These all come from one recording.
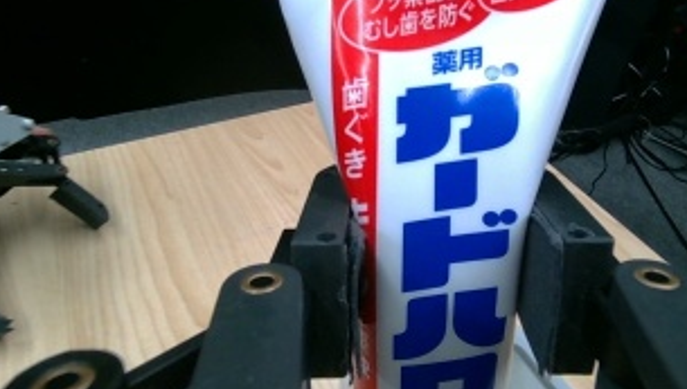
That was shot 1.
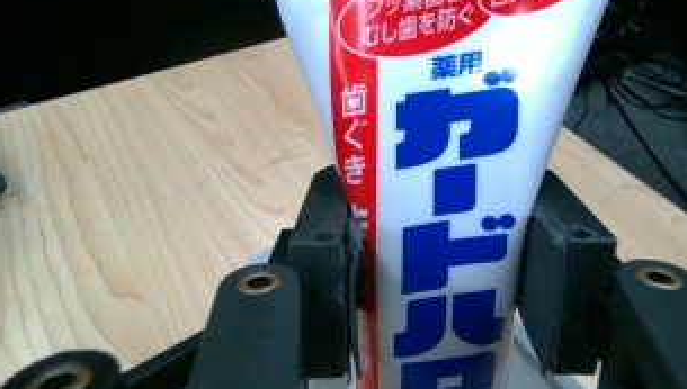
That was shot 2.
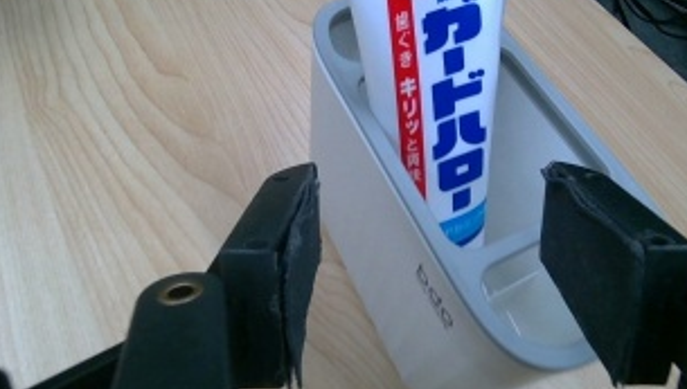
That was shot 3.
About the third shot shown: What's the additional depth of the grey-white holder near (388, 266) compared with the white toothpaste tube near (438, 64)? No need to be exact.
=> 4 cm.
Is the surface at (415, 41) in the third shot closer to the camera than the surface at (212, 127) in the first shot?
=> Yes.
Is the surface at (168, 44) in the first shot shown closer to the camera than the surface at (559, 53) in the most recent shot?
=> No.
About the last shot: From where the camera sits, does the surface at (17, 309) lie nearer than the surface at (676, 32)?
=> Yes.
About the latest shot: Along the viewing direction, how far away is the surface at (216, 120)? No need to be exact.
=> 29 cm.
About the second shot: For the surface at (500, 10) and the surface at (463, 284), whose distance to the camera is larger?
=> The surface at (463, 284).
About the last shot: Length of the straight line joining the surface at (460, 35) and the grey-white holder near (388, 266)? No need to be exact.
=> 9 cm.
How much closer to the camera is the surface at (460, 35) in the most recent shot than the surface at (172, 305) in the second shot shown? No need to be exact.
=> 15 cm.
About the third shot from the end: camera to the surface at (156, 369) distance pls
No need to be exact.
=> 7 cm.
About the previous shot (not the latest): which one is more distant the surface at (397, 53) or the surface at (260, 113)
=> The surface at (260, 113).
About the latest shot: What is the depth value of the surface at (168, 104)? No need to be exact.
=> 29 cm.
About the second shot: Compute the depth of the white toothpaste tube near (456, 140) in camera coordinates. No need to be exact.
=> 7 cm.
